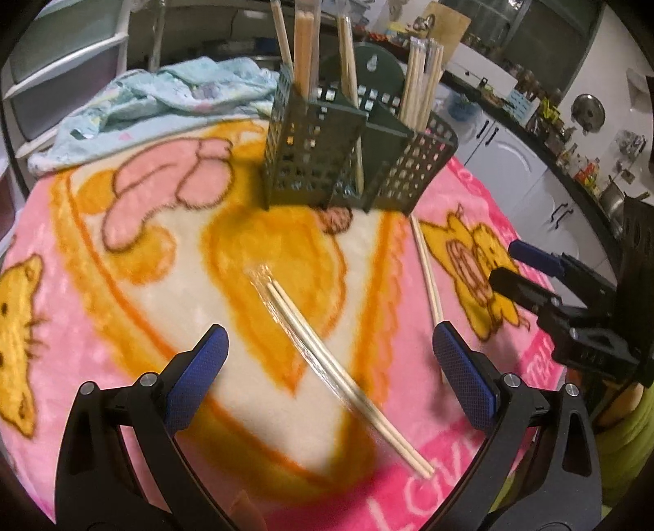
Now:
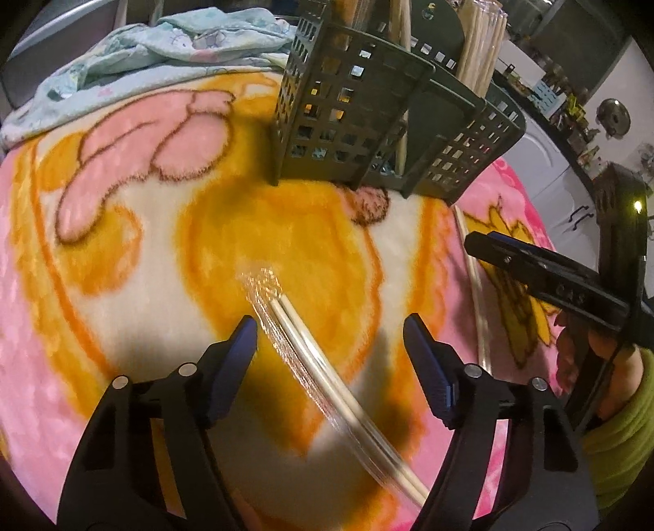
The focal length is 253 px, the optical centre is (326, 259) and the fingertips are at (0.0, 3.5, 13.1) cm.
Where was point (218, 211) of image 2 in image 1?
[229, 229]
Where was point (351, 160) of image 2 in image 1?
[319, 188]
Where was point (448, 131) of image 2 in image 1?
[391, 157]
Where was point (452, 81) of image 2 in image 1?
[389, 119]
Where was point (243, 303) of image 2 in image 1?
[249, 287]
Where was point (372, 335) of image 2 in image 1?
[340, 308]
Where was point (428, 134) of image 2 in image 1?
[378, 161]
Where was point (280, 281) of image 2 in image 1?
[273, 273]
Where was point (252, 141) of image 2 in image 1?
[248, 178]
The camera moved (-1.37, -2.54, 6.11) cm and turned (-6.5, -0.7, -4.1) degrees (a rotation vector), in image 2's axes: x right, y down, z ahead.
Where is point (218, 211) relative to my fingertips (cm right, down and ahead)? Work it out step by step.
In image 1: (229, 229)
Lens distortion: small
With the camera's turn undone = (229, 229) rotated by (6.5, 0.7, 4.1) degrees = (234, 193)
Parallax in y = 193 - 211 = -18 px
Pixels from centre = 193 - 259 = -66 px
Depth = (focal length × move down - pixels from centre × move ahead) / parallax = (253 × (-2.54) - (-66) × 6.11) / (-18) = (-642.62 - (-403.26)) / (-18) = -239.36 / (-18) = 13.3 cm
Right of the camera ≈ -6.2 cm
Down from the camera ≈ -2.7 cm
Offset = (right, down, depth) - fingertips = (-6.2, -2.7, 13.3) - (0.0, 3.5, 13.1) = (-6.2, -6.2, 0.2) cm
Between the fingers? no
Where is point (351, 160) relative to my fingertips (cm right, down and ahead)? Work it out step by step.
In image 1: (319, 188)
Lens distortion: small
With the camera's turn undone = (319, 188) rotated by (6.5, 0.7, 4.1) degrees = (328, 156)
Parallax in x = 328 - 351 = -23 px
Pixels from centre = 328 - 326 = 2 px
Depth = (focal length × move right - pixels from centre × move ahead) / parallax = (253 × (-1.37) - 2 × 6.11) / (-23) = (-346.61 - 12.22) / (-23) = -358.83 / (-23) = 15.6 cm
Right of the camera ≈ 1.6 cm
Down from the camera ≈ -6.5 cm
Offset = (right, down, depth) - fingertips = (1.6, -6.5, 15.6) - (0.0, 3.5, 13.1) = (1.6, -10.0, 2.5) cm
Between the fingers? no
